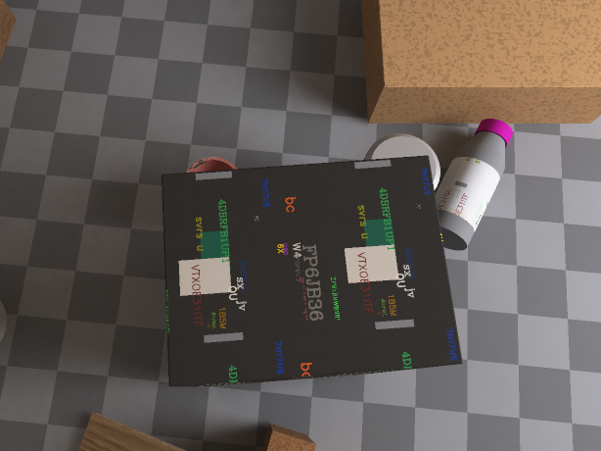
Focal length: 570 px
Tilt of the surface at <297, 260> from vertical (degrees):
90
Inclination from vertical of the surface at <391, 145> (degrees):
90
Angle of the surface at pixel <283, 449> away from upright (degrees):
90
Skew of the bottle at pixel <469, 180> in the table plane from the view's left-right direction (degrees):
62
